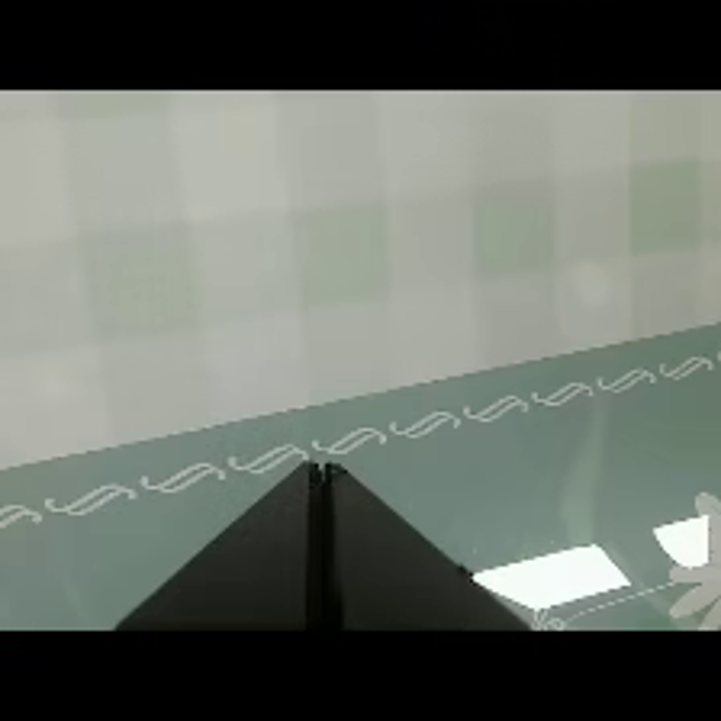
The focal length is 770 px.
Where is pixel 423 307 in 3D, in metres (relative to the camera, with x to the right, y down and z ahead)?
(0.036, -0.027, 0.320)

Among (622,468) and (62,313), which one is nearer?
(62,313)

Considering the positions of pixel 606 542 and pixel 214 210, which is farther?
pixel 606 542

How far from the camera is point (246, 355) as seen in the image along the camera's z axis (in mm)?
300

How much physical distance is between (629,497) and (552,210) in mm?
147

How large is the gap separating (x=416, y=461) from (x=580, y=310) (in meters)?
0.10

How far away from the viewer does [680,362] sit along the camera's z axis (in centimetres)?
37.0

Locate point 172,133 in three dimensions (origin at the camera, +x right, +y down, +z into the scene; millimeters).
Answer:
(-58, -85, 273)

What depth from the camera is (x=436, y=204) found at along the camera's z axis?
31.2cm

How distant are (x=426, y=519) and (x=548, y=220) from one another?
0.460 feet

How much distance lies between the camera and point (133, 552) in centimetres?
30.1

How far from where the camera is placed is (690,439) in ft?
1.25

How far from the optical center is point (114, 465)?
0.957ft

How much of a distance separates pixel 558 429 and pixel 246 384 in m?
0.15

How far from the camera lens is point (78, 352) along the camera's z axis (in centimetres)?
27.9

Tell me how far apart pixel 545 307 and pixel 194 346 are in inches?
6.05

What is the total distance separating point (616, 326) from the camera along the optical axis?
0.35 metres

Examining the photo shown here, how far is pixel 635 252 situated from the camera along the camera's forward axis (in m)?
0.35

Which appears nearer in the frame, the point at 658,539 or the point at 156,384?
the point at 156,384

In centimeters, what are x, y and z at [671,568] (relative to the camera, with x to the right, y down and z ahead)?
(17.1, 10.0, 39.5)

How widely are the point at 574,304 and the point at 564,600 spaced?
0.14m
